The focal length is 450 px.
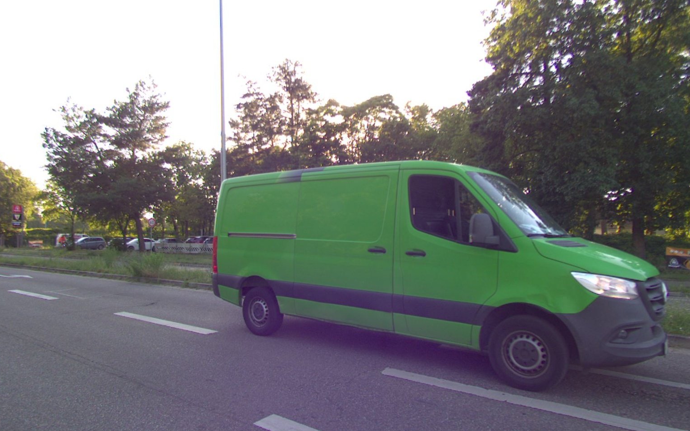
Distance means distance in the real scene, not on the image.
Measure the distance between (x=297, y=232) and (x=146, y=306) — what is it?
5.17 m

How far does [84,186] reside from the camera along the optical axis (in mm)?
35138

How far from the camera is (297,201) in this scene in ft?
19.9

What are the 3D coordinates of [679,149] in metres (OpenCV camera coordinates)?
(13.67, -2.60, 19.63)

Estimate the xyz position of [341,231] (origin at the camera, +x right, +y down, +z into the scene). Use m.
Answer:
(-0.05, 0.20, 5.59)

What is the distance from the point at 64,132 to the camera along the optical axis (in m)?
35.8

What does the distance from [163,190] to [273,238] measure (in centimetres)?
3252

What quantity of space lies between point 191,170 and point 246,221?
64.0 meters

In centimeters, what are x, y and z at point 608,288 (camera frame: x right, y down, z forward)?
(248, 68, 443)

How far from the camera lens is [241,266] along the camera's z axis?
6.57 metres

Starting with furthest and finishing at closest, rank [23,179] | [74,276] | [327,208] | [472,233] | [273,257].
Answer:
1. [23,179]
2. [74,276]
3. [273,257]
4. [327,208]
5. [472,233]

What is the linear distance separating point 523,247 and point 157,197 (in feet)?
114

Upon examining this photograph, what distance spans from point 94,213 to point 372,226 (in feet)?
119

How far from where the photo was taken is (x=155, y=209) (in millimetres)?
38618

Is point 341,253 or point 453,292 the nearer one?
point 453,292

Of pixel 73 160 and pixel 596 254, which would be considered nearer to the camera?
pixel 596 254

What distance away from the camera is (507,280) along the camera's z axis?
173 inches

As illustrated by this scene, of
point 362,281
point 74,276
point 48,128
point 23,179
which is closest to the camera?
point 362,281

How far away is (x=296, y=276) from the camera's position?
5922 mm

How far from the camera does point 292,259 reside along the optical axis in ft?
19.7

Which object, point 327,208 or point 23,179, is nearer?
point 327,208

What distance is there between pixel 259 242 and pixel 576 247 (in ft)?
12.9

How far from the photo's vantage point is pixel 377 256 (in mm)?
5234
